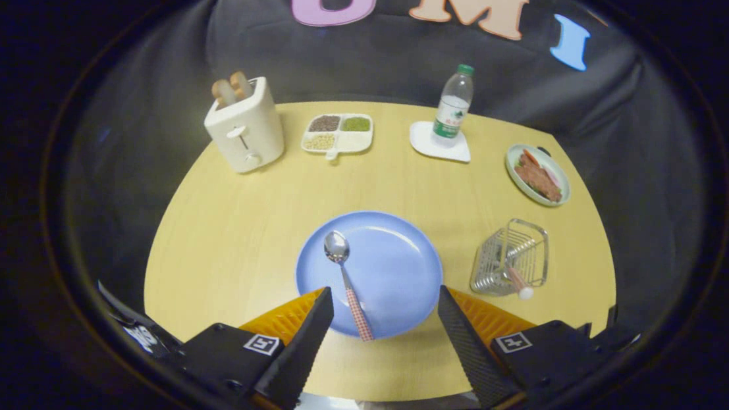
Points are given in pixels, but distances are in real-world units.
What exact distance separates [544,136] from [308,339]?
915mm

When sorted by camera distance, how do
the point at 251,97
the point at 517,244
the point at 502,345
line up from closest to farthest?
the point at 502,345 → the point at 517,244 → the point at 251,97

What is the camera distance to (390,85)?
0.594 metres

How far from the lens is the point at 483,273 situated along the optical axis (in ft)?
0.842

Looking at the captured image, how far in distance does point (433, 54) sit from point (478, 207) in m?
0.525

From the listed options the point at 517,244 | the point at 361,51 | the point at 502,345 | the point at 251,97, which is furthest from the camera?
the point at 361,51

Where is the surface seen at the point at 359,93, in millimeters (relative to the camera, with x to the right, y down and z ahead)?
(-29, -431, 638)

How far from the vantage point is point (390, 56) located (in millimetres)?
493

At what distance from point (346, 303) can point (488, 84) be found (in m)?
0.773

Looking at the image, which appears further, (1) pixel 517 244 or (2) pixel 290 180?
(2) pixel 290 180

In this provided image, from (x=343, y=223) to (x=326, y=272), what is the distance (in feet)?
0.292

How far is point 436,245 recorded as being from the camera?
1.095 feet

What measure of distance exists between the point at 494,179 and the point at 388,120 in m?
0.323

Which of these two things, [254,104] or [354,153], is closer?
[254,104]

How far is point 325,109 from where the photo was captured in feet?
1.870

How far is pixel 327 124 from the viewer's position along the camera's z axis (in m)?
0.495

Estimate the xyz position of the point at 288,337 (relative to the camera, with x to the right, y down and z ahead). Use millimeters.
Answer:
(-38, 70, 78)

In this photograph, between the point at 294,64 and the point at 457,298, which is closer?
the point at 457,298

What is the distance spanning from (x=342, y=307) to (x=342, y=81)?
71.0 cm

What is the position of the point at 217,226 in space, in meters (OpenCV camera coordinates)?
(-0.293, 0.045, 0.355)

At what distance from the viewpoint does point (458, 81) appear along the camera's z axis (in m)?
0.321

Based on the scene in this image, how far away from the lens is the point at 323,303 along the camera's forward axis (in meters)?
0.124

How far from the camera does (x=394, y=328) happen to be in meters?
0.243
